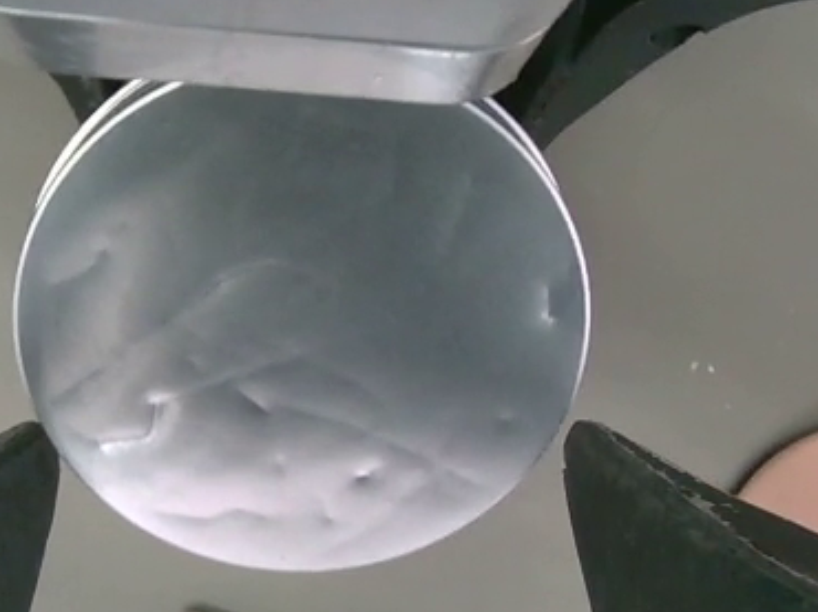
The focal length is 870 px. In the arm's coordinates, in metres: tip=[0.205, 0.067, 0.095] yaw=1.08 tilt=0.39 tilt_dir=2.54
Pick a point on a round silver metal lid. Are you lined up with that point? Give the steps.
Round silver metal lid: at (301, 310)
Spot straight below the gripper: (307, 451)
Error right in the image ≈ -0.001 m
Error up in the image ≈ 0.034 m
Image right, in the arm's axes = (cos(yaw), sin(yaw)) = (cos(1.08), sin(1.08)) = (0.471, 0.882)
Image up, in the arm's axes = (-sin(yaw), cos(yaw)) = (-0.882, 0.471)
Move = error right × image right + error up × image up = -0.001 × (0.471, 0.882) + 0.034 × (-0.882, 0.471) = (-0.030, 0.015) m
Target = tip + move = (0.205, 0.067) + (-0.030, 0.015) = (0.175, 0.082) m
Length of the move = √((-0.030)² + 0.015²) = 0.034 m
Lined up (within 0.02 m)? 0.034 ≥ 0.02, so no
